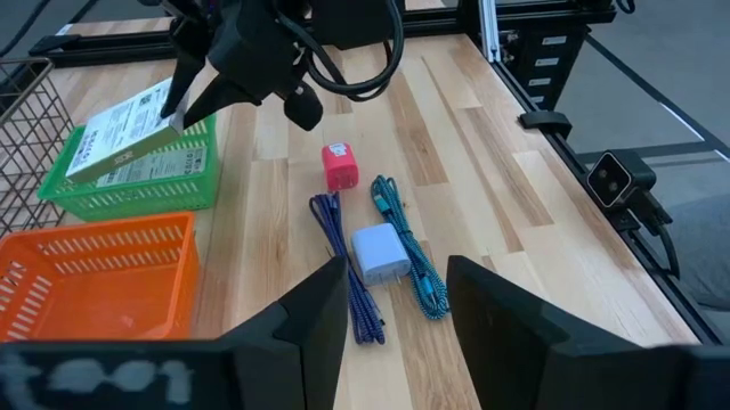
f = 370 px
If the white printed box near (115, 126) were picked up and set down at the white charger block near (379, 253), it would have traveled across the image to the right.
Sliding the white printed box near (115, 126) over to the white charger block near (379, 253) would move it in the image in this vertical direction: down.
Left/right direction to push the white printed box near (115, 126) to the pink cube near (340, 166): right.
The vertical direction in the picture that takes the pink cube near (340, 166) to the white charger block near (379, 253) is down.
